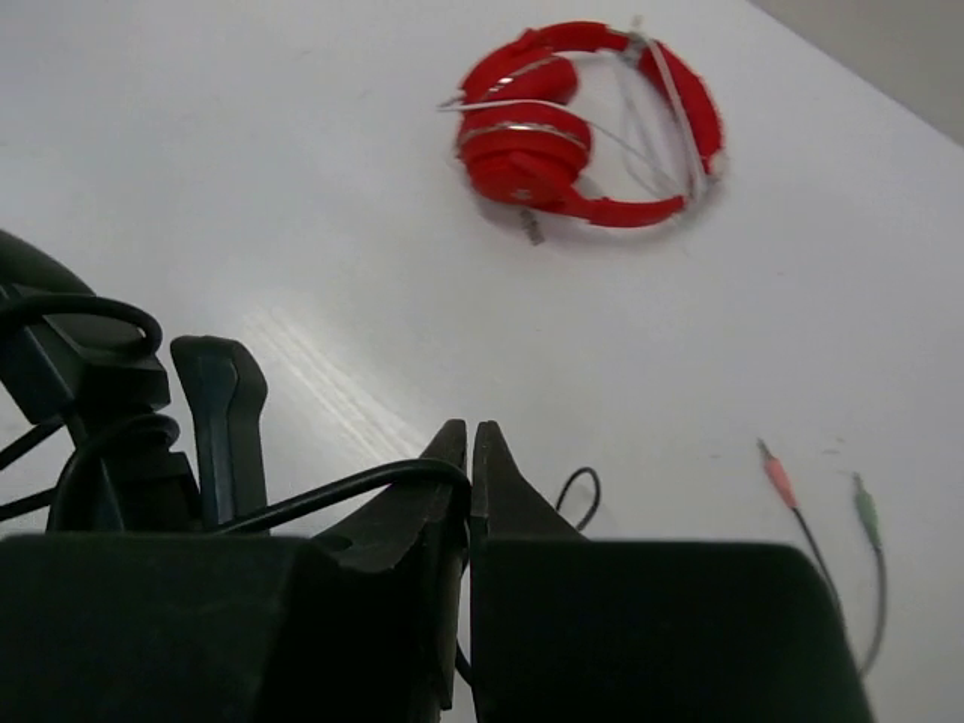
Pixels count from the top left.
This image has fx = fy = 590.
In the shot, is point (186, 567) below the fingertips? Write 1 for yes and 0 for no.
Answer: 1
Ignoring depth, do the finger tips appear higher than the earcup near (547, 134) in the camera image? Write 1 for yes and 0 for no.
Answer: 0
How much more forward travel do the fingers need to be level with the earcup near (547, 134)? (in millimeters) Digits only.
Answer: 266
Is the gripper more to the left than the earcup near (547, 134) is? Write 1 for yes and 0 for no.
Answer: 1
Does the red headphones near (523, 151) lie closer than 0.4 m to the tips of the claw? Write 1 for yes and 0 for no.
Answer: 1
